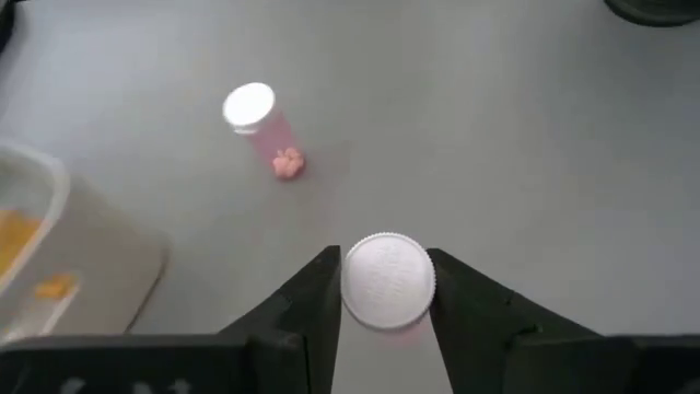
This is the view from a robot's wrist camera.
the spot at (199,204) distance from lens - 22.3cm
3D dist the spot at (199,204) to the spot at (450,219) - 15.3cm
depth of the spot at (22,235) - 17.5cm
the spot at (213,134) z-depth - 24.4cm
more remote of the spot at (213,142) and the spot at (450,219) - the spot at (213,142)
nearer item, the spot at (45,163) vs the spot at (627,81) - the spot at (45,163)
3D dist the spot at (213,134) to the spot at (45,163) - 10.7cm
